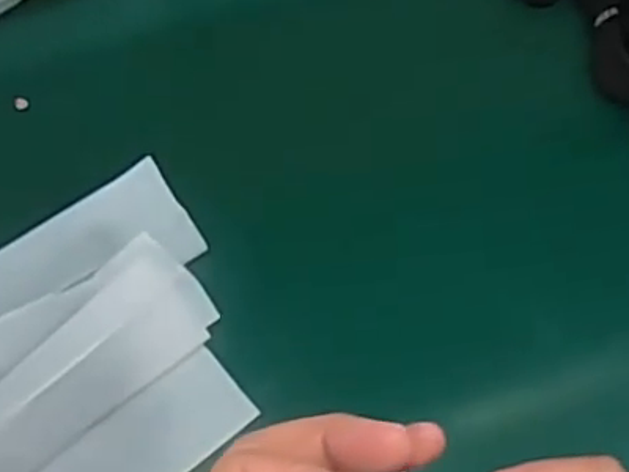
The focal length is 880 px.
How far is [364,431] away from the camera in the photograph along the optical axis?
0.254m

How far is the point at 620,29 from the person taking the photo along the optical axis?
0.479 m

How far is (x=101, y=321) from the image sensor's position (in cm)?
38.6

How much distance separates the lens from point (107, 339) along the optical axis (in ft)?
1.246

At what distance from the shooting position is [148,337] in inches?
15.24
